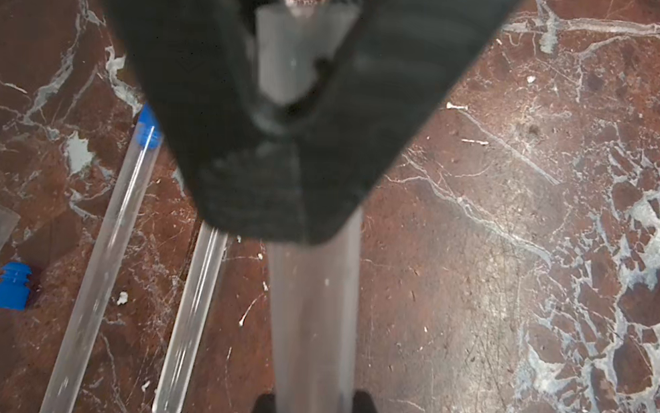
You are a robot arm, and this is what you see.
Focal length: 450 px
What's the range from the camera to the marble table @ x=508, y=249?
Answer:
9.9 inches from the camera.
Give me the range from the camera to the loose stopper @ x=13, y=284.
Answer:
8.7 inches or so.
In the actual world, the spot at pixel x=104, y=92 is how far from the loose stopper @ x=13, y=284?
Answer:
About 4.1 inches.
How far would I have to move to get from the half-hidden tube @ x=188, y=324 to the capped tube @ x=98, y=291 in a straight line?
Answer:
Looks like 2.0 inches.
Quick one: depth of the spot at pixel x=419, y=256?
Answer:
About 9.8 inches.
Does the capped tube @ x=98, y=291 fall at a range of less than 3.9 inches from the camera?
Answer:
no
